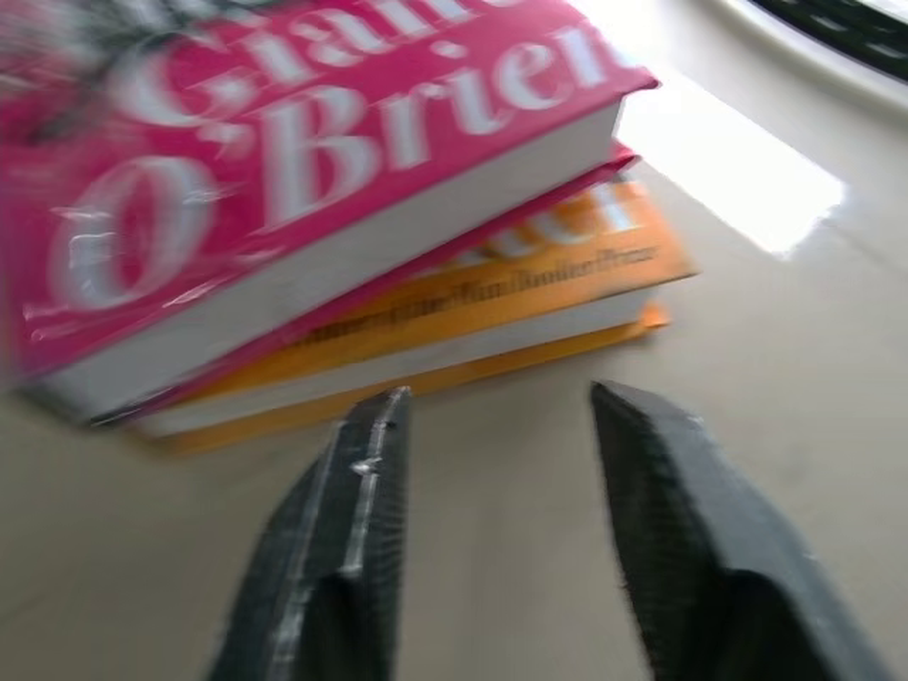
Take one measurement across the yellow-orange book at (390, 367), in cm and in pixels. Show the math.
Physical size ~ 12.9 cm
Edges: (229, 443), (672, 235)
Apparent size = sqrt((672 - 229)**2 + (443 - 235)**2) = 489 px
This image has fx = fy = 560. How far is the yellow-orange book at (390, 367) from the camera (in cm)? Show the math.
Distance = focal length * physical size / apparent size = 560 * 12.9 / 489 = 14.8 cm
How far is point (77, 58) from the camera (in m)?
0.132
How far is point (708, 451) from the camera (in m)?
0.069
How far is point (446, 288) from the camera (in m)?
0.138
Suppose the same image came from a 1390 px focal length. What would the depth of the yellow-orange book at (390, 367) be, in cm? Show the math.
Distance = focal length * physical size / apparent size = 1390 * 12.9 / 489 = 36.7 cm
